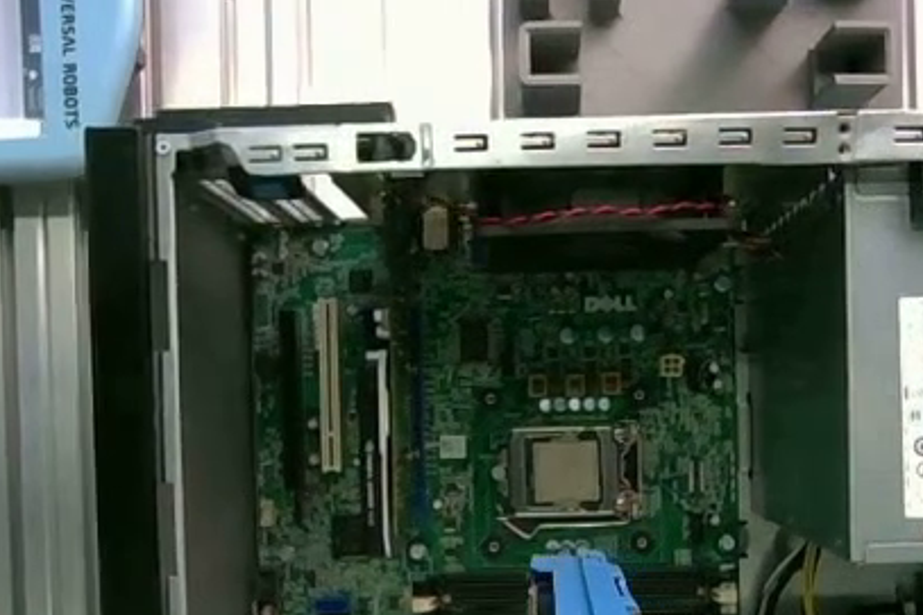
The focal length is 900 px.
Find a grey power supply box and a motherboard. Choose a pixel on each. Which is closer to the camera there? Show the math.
Grey power supply box: at (912, 384), depth ≈ 31.5 cm
Motherboard: at (463, 418), depth ≈ 45.5 cm
Comparison: 31.5 < 45.5
Closer: grey power supply box
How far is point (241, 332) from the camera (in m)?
0.44
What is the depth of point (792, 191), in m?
0.35
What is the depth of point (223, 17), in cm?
46.3
